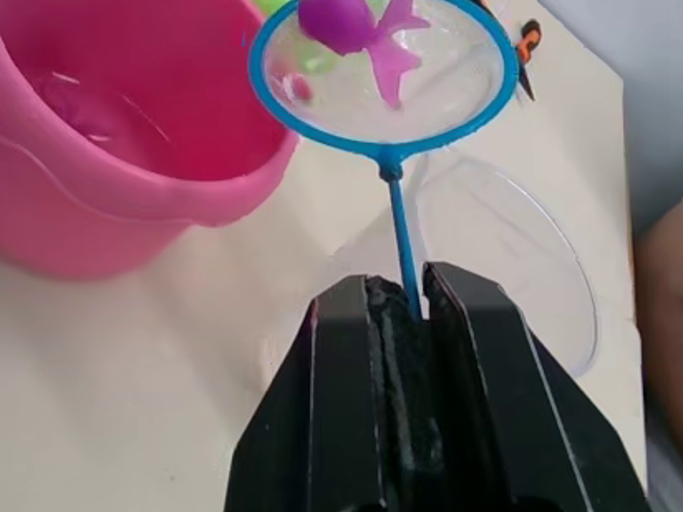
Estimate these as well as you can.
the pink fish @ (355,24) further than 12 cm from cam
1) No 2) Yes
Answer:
2)
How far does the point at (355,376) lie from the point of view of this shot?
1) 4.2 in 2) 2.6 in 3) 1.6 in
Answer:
2)
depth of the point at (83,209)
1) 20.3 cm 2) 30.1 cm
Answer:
1)
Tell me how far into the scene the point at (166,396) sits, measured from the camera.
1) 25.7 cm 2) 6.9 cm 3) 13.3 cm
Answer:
1)
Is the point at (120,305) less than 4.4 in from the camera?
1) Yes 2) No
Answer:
2)
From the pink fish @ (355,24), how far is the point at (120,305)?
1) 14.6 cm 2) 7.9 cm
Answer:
1)
